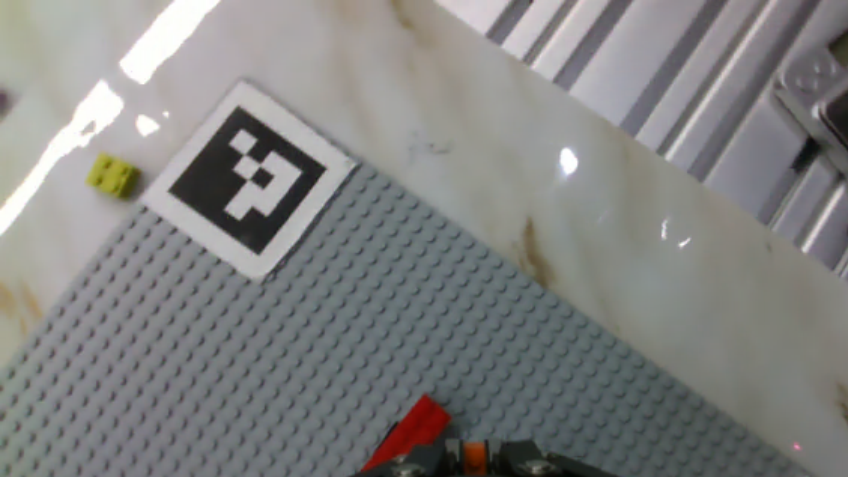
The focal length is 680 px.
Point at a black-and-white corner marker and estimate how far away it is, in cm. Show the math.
Location: (242, 190)
Endpoints: (201, 242), (297, 119)
Size in the image = √((297 − 201)² + (242 − 119)²) = 156 px
Actual size ≈ 7.1 cm
Distance = focal length × actual size ÷ size in the image = 680 × 7.1 ÷ 156 = 30.9 cm
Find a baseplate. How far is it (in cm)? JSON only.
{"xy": [208, 388], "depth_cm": 29.7}
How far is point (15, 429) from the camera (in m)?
0.288
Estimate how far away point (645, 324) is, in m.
0.320
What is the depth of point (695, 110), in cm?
34.0
